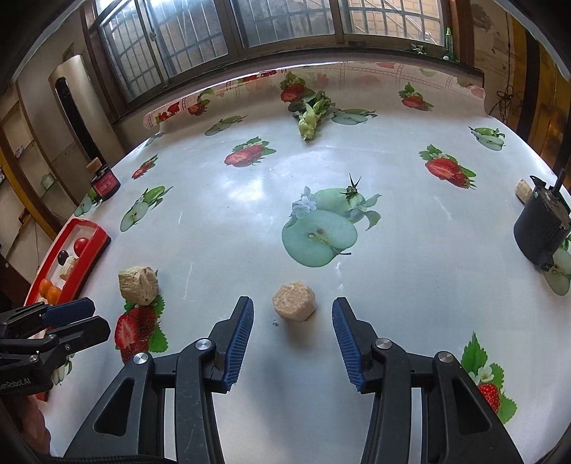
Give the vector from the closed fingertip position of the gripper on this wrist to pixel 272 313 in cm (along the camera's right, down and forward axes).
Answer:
(-1.4, 0.9, 1.4)

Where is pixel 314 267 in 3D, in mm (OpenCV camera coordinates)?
(17, 16, 160)

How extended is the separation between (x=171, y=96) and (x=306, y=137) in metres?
1.54

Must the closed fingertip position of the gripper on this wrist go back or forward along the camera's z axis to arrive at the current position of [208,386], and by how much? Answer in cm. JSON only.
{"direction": "back", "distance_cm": 6.6}

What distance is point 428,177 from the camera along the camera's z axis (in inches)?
7.84

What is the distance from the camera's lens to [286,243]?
17.7 centimetres

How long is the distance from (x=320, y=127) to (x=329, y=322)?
0.952 ft

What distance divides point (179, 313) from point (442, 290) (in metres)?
0.20

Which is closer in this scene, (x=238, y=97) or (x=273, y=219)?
(x=273, y=219)

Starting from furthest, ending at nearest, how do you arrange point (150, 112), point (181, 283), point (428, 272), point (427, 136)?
point (150, 112), point (427, 136), point (181, 283), point (428, 272)

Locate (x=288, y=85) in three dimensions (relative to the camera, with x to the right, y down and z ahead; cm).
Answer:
(-0.7, -36.5, 40.5)

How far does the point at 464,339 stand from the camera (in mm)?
102

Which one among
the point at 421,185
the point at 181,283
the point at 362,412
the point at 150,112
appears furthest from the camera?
the point at 150,112

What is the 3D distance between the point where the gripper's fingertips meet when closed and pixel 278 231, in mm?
76

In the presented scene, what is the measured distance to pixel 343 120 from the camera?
31.3cm

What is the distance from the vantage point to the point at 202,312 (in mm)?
151

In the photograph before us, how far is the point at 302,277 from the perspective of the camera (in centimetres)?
15.6

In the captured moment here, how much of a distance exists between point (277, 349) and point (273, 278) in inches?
2.08

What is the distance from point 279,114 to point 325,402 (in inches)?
17.78

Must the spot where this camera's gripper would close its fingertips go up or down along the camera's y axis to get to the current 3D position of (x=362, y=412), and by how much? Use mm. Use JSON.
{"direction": "down", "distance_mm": 58}

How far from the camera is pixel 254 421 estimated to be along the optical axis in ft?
0.33

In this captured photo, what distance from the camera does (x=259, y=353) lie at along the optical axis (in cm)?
12.7

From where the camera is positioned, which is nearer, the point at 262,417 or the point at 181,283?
the point at 262,417

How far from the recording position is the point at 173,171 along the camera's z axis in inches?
12.32

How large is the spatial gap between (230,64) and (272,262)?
4.465ft

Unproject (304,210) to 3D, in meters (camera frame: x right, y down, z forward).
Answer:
(0.012, -0.032, 0.197)

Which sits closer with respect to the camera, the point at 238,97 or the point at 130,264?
the point at 130,264
